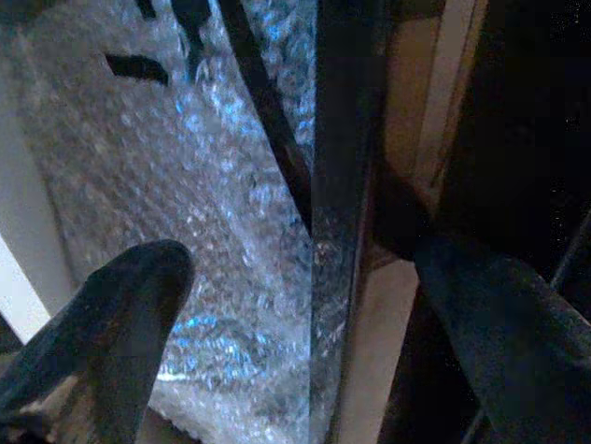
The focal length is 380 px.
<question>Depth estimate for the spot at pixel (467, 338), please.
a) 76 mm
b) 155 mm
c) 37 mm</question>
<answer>a</answer>
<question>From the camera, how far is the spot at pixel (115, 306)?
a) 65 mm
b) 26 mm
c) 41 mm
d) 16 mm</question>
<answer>a</answer>
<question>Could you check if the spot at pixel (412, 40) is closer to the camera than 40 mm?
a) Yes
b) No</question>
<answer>b</answer>
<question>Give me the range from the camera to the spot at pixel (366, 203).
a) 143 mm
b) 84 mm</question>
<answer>b</answer>
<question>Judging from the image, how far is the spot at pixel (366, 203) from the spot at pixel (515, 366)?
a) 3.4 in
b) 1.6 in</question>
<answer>b</answer>
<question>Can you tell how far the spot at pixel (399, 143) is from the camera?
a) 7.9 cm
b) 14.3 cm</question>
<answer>a</answer>
